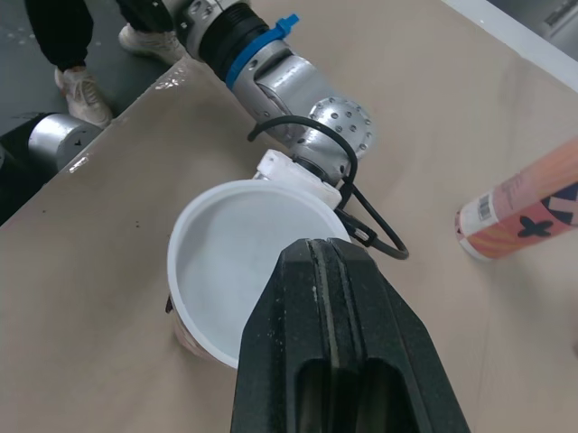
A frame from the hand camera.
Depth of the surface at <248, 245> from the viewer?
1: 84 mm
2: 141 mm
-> 2: 141 mm
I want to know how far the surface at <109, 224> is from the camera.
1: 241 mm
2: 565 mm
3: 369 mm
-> 1: 241 mm
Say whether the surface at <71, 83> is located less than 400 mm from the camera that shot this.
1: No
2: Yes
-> 1: No
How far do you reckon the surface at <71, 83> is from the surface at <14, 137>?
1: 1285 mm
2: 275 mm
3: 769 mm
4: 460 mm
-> 3: 769 mm
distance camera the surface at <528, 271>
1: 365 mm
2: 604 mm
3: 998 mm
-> 1: 365 mm
